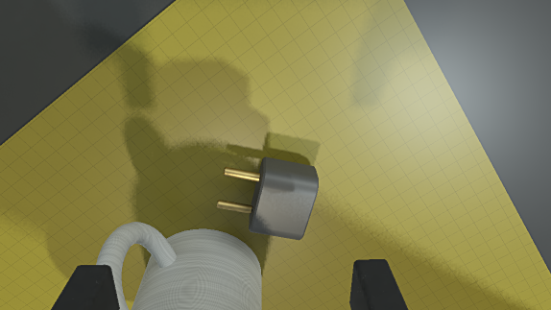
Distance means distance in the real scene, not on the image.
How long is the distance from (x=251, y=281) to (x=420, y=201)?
101 mm

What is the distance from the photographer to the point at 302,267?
9.39 inches

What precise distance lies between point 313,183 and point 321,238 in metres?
0.05

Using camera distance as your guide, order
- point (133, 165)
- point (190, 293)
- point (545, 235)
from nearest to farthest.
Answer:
point (190, 293) < point (133, 165) < point (545, 235)

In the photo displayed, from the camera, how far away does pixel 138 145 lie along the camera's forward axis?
7.90 inches

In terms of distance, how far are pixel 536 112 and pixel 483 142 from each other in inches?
1.10

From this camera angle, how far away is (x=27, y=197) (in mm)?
211

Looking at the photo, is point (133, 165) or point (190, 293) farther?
point (133, 165)

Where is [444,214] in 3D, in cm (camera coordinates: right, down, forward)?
(9.4, 3.3, 22.6)

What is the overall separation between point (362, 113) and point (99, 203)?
0.14m

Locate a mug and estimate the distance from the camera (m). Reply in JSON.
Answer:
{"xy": [187, 279], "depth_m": 0.188}

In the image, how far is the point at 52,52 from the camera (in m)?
0.18

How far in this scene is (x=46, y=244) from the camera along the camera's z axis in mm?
224

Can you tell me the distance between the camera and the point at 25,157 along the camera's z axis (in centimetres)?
20.1

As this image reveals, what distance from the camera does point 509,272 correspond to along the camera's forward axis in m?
0.25

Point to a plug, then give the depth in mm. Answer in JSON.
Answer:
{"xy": [277, 198], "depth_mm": 190}

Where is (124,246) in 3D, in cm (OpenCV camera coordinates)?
(-6.2, 3.8, 16.6)

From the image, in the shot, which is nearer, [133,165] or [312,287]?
[133,165]

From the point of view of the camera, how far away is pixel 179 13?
17.5 centimetres
